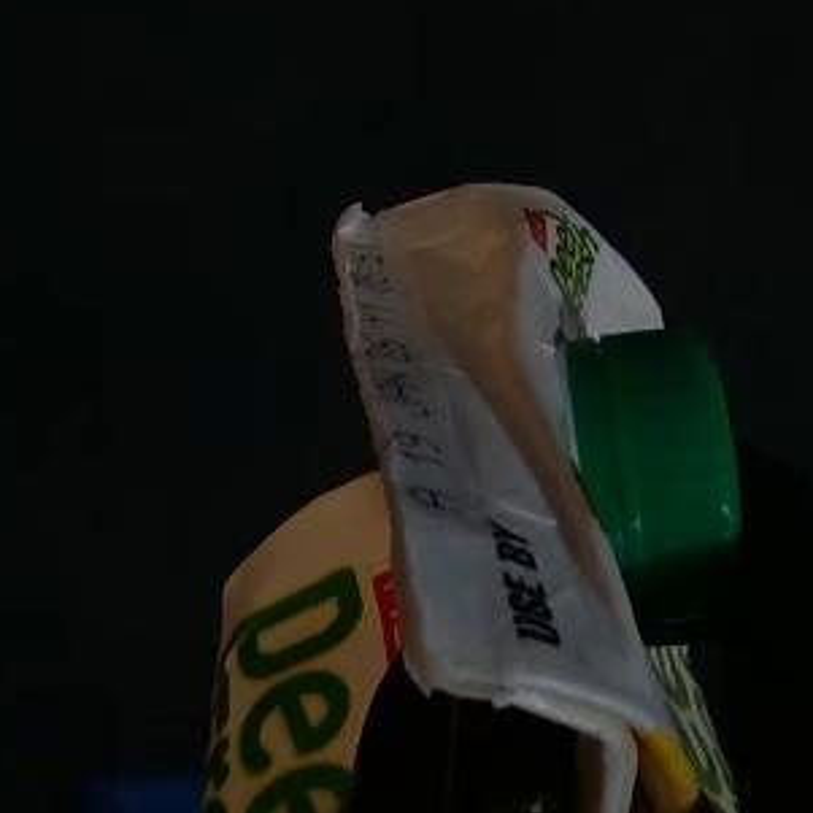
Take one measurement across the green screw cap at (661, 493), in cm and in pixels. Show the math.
Physical span: about 2.6 cm
Edges: (642, 334), (679, 634)
Span in the image = sqrt((679 - 642)^2 + (634 - 334)^2) = 302 px
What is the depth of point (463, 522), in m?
0.070
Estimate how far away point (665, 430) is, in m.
0.086
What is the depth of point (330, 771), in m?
0.112
